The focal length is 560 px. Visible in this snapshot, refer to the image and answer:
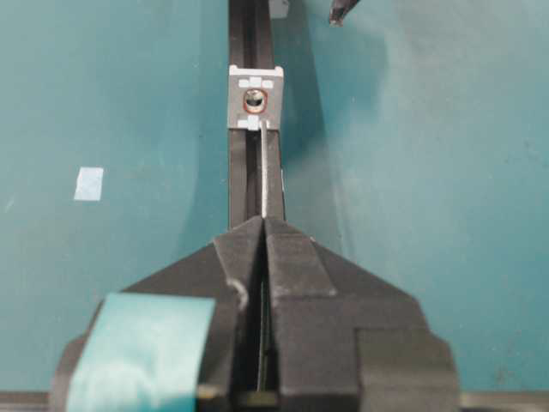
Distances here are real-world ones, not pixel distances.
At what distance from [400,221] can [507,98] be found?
109mm

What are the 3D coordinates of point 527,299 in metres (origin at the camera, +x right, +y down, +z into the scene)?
(0.103, 0.035, 0.224)

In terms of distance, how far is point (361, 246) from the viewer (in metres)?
0.23

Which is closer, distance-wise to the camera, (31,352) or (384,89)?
(31,352)

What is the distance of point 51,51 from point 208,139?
0.336ft

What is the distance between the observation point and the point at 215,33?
309 mm

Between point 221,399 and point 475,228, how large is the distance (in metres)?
0.19

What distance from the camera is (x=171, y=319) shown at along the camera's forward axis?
84mm

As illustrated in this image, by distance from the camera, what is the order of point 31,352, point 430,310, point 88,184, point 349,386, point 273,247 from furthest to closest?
point 88,184
point 430,310
point 31,352
point 273,247
point 349,386

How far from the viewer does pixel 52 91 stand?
10.72 inches

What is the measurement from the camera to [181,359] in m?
0.08

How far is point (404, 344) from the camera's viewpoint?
0.08m

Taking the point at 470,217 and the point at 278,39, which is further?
the point at 278,39

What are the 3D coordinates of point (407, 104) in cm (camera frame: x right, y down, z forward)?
(7.1, -5.7, 28.7)

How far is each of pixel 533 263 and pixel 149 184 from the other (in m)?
0.17

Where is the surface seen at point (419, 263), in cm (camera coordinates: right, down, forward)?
(6.1, 2.1, 23.0)

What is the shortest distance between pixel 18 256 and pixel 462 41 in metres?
0.26

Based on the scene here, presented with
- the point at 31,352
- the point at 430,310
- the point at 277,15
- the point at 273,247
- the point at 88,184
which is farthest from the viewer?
the point at 277,15

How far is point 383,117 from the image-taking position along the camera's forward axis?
28.0 centimetres

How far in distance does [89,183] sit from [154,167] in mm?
29

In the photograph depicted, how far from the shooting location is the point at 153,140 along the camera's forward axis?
25.9cm

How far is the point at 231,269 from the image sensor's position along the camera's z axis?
108 millimetres
